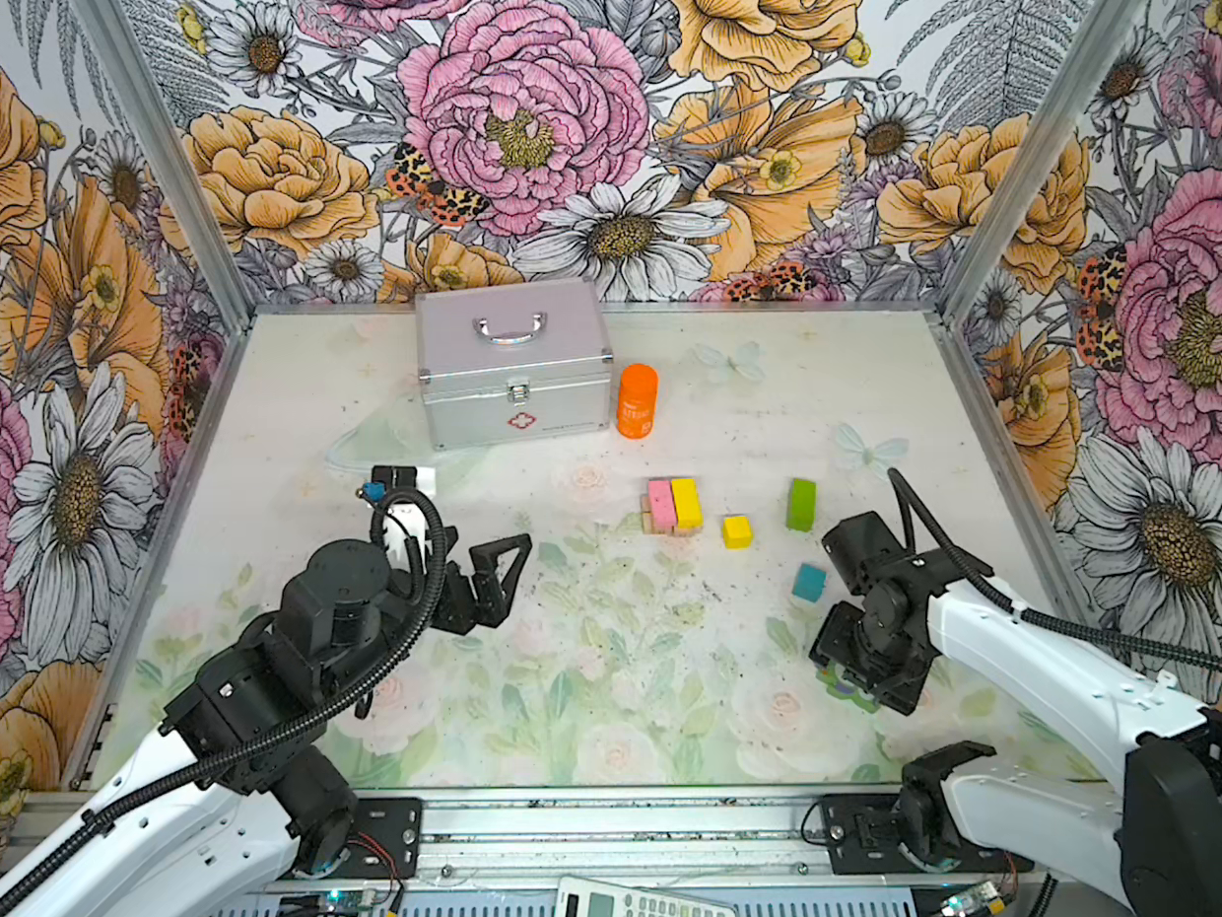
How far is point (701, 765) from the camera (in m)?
0.80
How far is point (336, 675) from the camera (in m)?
0.55
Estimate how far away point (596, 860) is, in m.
0.75
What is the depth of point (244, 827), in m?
0.62
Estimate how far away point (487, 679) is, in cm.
85.6
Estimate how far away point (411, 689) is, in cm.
85.3
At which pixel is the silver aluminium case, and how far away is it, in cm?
(509, 363), 98.0 cm
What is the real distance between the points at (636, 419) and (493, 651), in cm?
35.7
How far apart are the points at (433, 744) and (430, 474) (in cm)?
36.6
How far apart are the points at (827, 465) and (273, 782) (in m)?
0.78
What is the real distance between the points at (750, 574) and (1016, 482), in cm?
45.4
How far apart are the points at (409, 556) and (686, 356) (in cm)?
63.3
